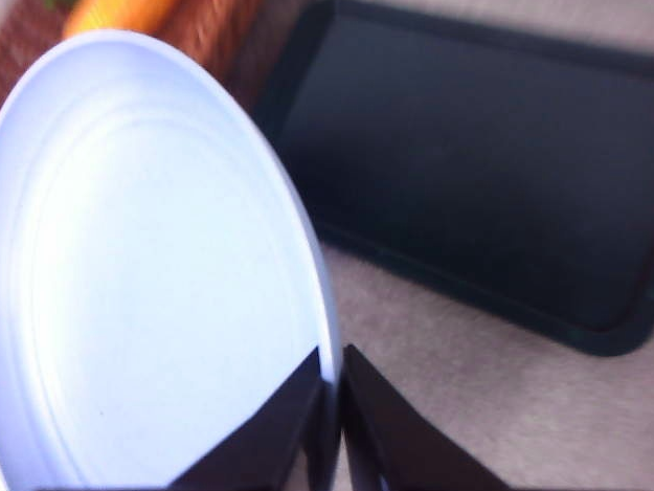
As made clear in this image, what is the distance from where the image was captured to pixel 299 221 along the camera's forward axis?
0.100 metres

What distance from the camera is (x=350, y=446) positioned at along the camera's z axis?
10.2 cm

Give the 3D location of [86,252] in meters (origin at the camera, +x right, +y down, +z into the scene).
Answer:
(-0.096, 0.003, 0.190)

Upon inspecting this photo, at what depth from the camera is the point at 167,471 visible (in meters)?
0.159

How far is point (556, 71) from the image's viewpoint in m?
0.270

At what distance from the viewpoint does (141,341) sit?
0.172 meters

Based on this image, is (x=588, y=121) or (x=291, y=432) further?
(x=588, y=121)

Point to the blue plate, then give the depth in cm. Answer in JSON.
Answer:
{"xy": [148, 280], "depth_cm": 17.0}

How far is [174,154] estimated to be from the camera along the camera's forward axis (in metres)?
0.157

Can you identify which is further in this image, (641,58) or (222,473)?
(641,58)

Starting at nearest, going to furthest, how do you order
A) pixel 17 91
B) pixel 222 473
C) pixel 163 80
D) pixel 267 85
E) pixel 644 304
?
pixel 222 473, pixel 163 80, pixel 17 91, pixel 644 304, pixel 267 85

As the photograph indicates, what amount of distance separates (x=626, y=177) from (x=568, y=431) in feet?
0.436

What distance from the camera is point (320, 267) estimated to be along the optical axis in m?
0.101

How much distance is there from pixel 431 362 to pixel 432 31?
0.206 m

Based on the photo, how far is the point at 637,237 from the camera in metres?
0.237

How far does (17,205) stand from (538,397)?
0.258m

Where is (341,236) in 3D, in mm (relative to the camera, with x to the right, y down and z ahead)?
(9, -6, 292)

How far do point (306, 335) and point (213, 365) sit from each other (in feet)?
0.129
